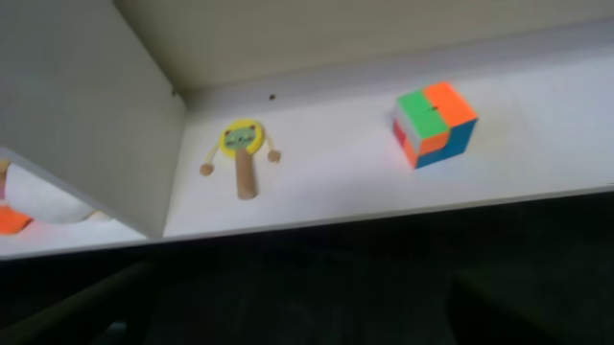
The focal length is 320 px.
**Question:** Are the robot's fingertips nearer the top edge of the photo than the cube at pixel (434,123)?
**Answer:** nope

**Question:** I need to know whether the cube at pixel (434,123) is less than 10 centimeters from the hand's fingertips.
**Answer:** nope

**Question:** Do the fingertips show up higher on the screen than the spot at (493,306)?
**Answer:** yep

